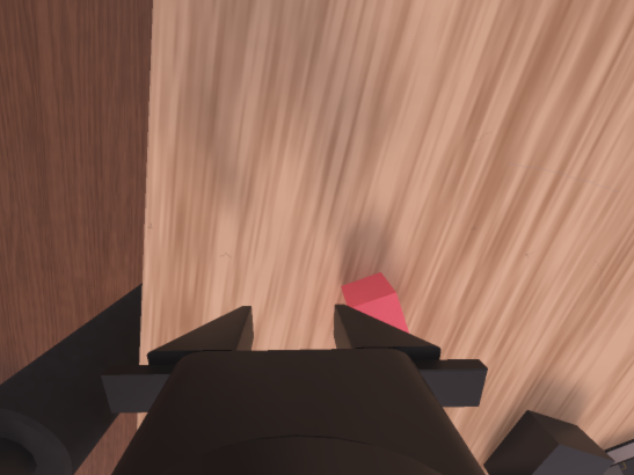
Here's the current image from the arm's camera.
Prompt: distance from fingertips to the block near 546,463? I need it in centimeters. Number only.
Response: 19.2

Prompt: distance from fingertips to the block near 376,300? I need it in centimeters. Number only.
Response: 4.3

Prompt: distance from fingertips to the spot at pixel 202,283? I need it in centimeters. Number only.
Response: 7.0

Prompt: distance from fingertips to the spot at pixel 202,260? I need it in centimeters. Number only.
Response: 7.1

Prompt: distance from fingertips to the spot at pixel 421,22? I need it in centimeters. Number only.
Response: 15.0

